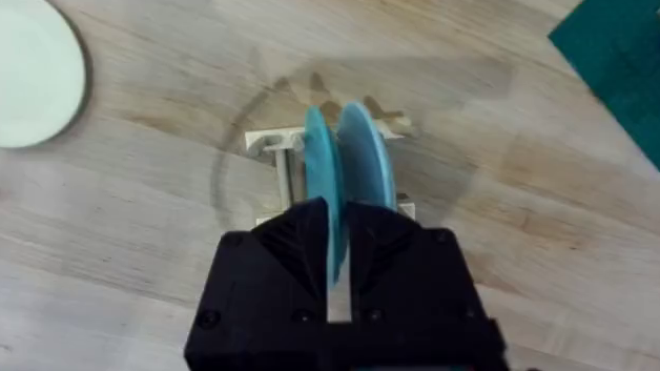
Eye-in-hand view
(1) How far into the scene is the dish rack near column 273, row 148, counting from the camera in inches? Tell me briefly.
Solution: That's 11.3 inches.
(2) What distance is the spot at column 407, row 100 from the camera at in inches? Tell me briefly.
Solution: Roughly 11.9 inches from the viewpoint.
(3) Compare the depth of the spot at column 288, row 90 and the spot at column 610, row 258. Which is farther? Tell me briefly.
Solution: The spot at column 610, row 258 lies farther out.
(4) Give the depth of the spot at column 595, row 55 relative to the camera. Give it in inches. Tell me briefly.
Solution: Somewhere near 12.0 inches.
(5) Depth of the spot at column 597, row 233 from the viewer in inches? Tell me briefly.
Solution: Somewhere near 13.4 inches.
